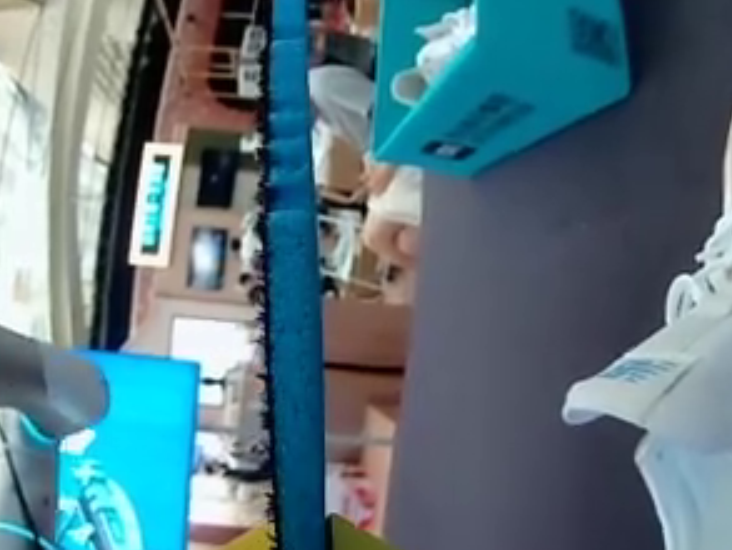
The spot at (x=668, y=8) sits 0.3 m from the camera.
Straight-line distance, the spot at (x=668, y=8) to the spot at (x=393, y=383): 2.8 m.
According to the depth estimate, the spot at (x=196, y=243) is 7.0 m from the camera.
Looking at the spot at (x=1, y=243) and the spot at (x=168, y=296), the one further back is the spot at (x=168, y=296).
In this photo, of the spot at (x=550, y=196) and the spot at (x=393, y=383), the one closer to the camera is the spot at (x=550, y=196).
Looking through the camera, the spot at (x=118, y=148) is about 6.8 m away.
